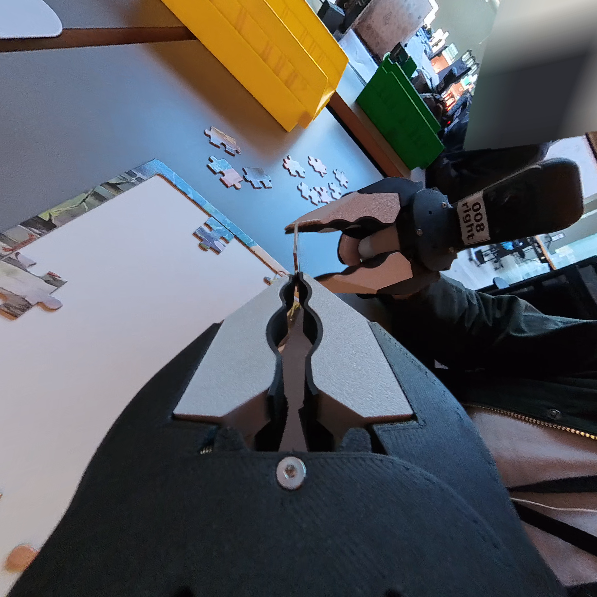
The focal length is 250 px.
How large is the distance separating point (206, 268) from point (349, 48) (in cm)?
103.1

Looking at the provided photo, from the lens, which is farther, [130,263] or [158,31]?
[158,31]

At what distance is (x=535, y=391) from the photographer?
1.025 ft

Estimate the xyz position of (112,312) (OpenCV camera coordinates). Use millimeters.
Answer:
(-136, 10, 183)

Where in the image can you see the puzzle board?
(129, 274)

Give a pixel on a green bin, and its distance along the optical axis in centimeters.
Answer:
(400, 113), 68.7 centimeters

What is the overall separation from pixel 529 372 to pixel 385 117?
716 millimetres

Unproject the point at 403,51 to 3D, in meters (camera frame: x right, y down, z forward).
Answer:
(0.425, -1.003, 1.017)

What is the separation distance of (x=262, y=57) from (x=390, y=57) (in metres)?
1.017

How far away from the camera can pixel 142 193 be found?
0.233 meters

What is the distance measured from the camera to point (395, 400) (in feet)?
0.221

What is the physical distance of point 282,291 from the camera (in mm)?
114

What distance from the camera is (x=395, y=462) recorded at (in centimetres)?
5.2

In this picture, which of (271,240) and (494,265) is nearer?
(271,240)

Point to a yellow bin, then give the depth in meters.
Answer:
(274, 64), 0.375 meters

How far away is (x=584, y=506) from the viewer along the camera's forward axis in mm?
244

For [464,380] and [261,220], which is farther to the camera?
[464,380]

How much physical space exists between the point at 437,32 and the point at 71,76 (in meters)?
6.270

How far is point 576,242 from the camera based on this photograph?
4.329m

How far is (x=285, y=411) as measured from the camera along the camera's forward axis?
0.777 ft
